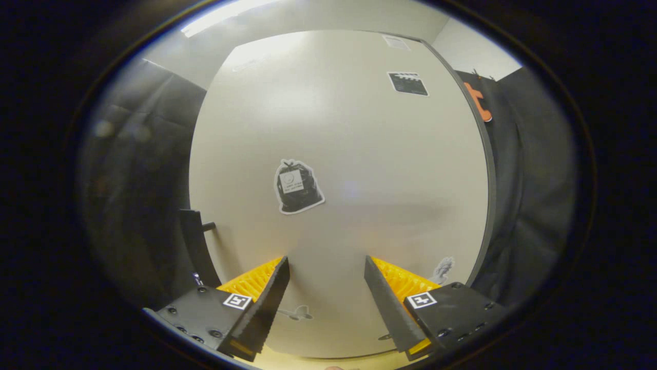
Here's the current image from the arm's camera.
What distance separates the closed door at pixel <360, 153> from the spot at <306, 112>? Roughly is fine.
Around 3 inches.
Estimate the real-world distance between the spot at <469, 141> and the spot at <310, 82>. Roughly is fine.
Around 8 inches.
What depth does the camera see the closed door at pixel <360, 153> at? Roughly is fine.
Around 6 inches.
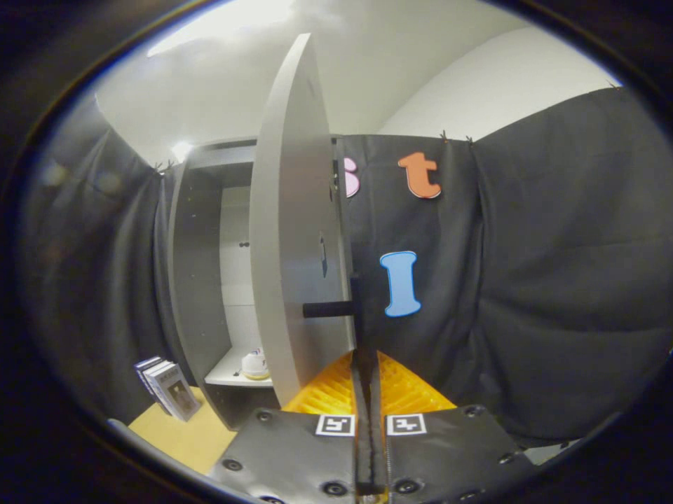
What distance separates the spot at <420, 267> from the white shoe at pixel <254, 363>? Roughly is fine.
Around 33 inches.
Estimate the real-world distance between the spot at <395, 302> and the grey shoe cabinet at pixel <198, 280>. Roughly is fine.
Around 31 inches.
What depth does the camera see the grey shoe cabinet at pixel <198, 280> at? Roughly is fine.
Around 19 inches.
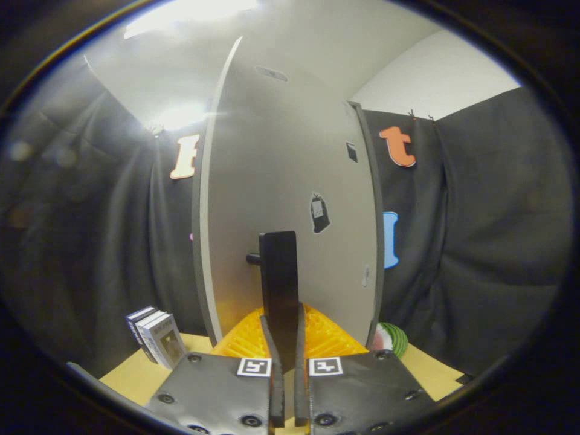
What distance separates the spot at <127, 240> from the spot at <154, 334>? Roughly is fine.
Around 20 inches.
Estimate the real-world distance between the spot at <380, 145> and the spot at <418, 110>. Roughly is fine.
Around 28 inches.
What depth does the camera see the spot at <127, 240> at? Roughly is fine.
Around 25 inches.
